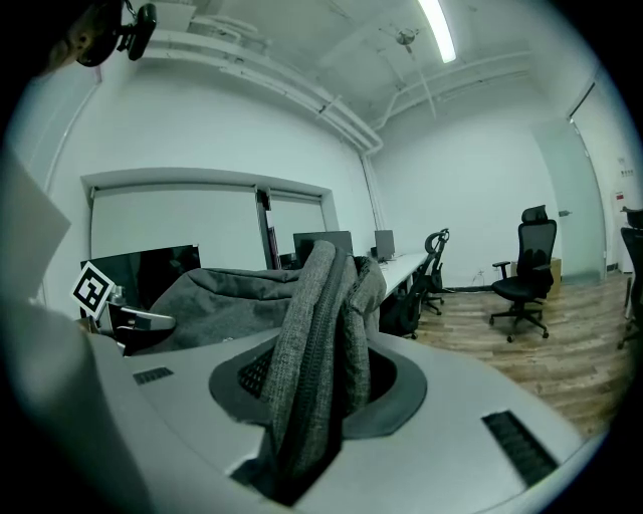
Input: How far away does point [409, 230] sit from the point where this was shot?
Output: 240 cm
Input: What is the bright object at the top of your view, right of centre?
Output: A ceiling light
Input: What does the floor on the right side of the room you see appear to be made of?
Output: Wood or wood-look planks
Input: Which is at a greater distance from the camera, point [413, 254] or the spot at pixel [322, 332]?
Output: point [413, 254]
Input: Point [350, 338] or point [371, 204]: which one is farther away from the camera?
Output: point [371, 204]
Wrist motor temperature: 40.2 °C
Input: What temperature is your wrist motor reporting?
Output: My wrist motor is reporting 40.2 °C.
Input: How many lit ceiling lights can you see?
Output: One
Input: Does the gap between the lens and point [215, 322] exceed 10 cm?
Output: yes
